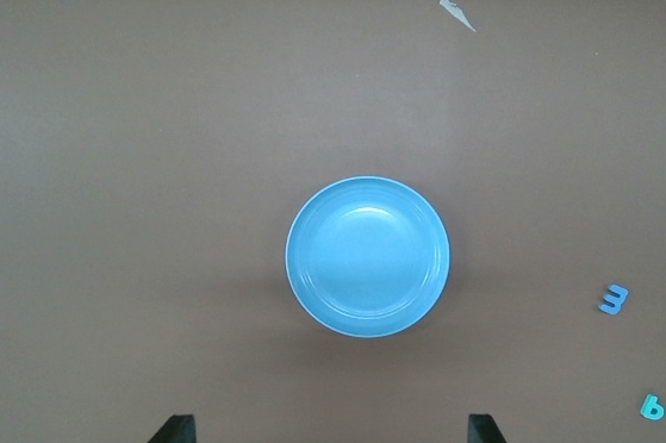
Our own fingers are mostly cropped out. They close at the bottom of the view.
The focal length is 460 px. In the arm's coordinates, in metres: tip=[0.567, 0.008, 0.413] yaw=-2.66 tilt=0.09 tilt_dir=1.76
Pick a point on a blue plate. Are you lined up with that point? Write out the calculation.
Blue plate: pixel (367, 242)
Where the gripper would land: (362, 242)
Offset right in the image ≈ 0.006 m
Offset up in the image ≈ 0.000 m
Image right, in the arm's axes = (cos(yaw), sin(yaw)) = (cos(-2.66), sin(-2.66)) = (-0.886, -0.463)
Image up, in the arm's axes = (-sin(yaw), cos(yaw)) = (0.463, -0.886)
Move = offset right × image right + offset up × image up = 0.006 × (-0.886, -0.463) + 0.000 × (0.463, -0.886) = (-0.005, -0.003) m
New position = tip + move = (0.567, 0.008) + (-0.005, -0.003) = (0.562, 0.005) m
Distance to move = √((-0.005)² + (-0.003)²) = 0.006 m
Lined up (within 0.02 m)? 0.006 < 0.02, so yes
